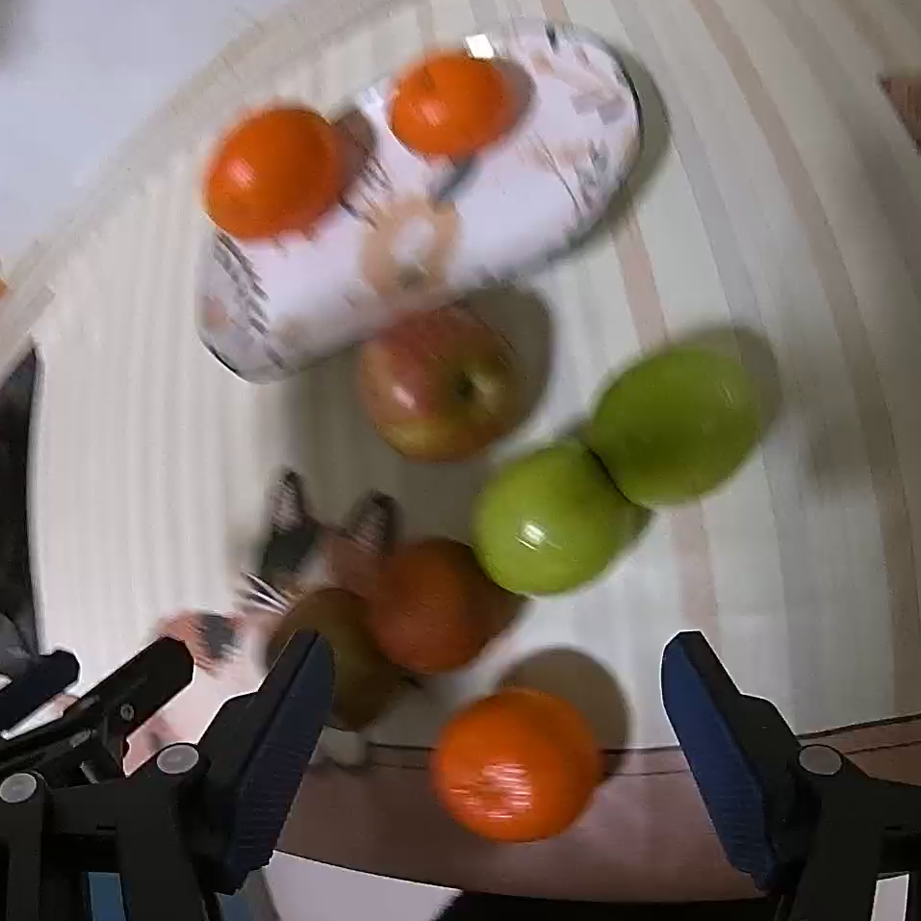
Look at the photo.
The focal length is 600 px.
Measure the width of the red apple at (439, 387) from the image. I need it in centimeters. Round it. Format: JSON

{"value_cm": 6}

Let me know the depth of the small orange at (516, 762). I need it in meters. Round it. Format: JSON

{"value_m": 0.20}

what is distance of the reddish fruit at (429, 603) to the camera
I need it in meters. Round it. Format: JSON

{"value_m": 0.22}

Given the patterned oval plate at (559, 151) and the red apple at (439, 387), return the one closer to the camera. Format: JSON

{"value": "red apple"}

